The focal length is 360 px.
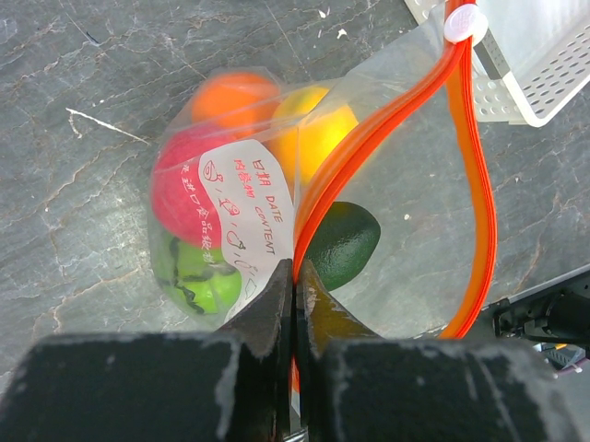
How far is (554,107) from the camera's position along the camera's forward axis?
0.332m

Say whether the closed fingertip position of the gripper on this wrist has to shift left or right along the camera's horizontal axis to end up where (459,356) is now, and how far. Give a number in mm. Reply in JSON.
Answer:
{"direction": "right", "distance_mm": 17}

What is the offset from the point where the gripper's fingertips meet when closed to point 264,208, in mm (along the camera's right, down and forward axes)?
(-16, -25, 36)

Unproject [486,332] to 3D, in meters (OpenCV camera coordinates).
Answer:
(0.245, 0.148, 0.470)

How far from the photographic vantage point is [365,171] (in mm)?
379

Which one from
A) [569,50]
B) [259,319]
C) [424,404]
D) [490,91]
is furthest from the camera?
[569,50]

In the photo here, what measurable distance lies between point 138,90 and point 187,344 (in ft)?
1.067

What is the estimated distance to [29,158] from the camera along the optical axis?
0.960 ft

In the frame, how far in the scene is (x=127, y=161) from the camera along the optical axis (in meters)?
0.313

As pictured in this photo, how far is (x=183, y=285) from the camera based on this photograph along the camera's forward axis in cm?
26.8

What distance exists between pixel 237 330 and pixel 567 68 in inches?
17.34

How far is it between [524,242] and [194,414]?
0.522 metres

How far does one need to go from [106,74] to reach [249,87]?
13.1 cm

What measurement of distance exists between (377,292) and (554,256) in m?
0.266

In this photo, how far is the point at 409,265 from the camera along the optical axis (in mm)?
415

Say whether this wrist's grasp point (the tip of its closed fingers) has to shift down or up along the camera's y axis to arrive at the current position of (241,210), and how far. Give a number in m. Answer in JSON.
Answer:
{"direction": "up", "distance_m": 0.025}

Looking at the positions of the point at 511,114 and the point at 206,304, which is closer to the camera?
the point at 206,304

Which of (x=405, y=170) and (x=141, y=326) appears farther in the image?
(x=405, y=170)

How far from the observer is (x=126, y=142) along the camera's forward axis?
1.018ft

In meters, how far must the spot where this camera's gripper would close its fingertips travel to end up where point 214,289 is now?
0.134

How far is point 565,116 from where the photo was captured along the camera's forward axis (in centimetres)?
44.2

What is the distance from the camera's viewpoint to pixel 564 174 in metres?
0.458

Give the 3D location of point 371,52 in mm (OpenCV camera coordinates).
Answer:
(72, -170, 360)

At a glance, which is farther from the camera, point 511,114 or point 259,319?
point 511,114

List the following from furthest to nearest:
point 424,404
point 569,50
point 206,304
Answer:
point 569,50 → point 206,304 → point 424,404

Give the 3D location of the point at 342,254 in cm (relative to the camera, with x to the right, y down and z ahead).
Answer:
(2.8, 2.3, 23.9)

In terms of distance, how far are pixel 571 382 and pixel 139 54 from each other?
2.302ft
